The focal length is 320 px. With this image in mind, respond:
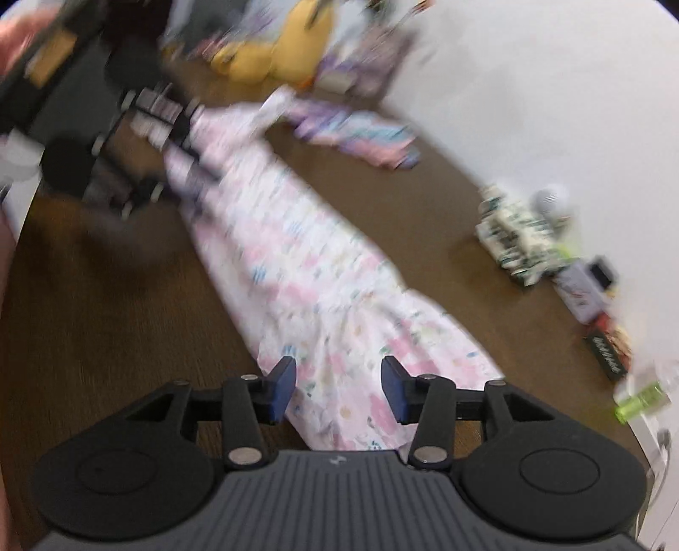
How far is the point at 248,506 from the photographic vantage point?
0.131 feet

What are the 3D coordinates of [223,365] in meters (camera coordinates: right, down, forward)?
(-0.079, 0.053, 0.200)

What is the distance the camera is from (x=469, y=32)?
56.0 cm

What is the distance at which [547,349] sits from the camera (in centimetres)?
34.0

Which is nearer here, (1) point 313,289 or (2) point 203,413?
(2) point 203,413

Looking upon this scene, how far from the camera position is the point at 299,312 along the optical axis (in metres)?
0.22

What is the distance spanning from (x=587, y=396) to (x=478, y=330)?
211 millimetres

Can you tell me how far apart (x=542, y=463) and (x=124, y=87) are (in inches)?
11.27

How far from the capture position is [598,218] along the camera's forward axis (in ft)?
1.44

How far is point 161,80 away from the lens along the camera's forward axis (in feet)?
0.57

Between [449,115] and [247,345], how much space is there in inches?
29.91

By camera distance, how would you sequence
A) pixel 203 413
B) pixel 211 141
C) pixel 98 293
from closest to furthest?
pixel 203 413 → pixel 98 293 → pixel 211 141

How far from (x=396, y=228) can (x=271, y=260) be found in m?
0.19

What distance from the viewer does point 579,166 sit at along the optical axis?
17.73 inches

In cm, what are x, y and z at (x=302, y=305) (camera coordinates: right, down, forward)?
(-2.6, 1.3, 22.1)

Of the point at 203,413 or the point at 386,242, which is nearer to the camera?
the point at 203,413

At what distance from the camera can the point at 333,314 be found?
223 mm

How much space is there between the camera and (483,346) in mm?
302

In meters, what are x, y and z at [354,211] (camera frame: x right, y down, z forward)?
(0.018, -0.093, 0.379)

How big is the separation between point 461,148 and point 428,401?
29.83 inches

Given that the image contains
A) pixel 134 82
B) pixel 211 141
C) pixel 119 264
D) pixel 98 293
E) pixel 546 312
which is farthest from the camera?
pixel 546 312

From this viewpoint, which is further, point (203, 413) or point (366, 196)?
point (366, 196)

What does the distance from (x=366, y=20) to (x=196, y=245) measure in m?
0.90
